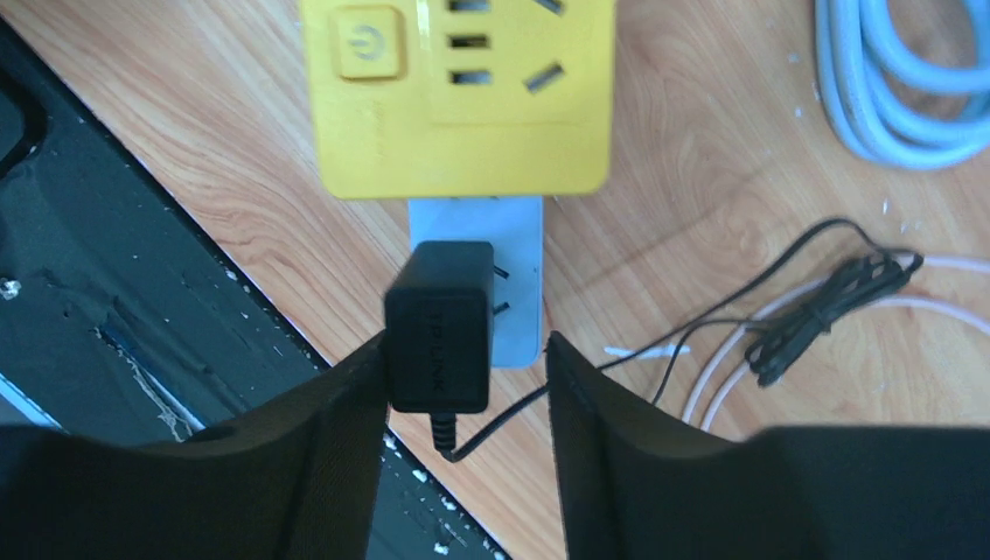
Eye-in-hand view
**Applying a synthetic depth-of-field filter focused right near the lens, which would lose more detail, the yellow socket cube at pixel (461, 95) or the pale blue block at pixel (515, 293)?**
the pale blue block

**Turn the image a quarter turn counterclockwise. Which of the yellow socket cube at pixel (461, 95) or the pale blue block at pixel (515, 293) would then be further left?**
the yellow socket cube

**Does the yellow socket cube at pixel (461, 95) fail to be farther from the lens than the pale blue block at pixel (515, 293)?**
yes

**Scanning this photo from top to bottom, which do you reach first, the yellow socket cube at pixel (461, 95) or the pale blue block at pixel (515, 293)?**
the yellow socket cube

